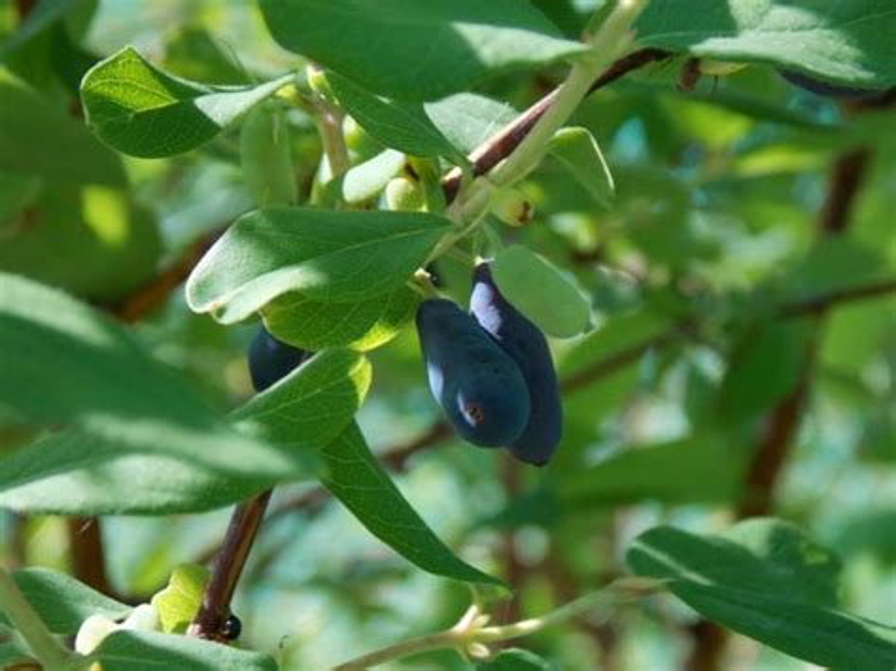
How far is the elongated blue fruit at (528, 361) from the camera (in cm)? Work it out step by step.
Endpoints: (486, 261), (545, 465)
Physical size: about 2.4 cm
Size in the image = sqrt((545 - 486)^2 + (465 - 261)^2) = 212 px
Focal length: about 3720 px
Depth = focal length * physical size / size in the image = 3720 * 2.4 / 212 = 42.1 cm
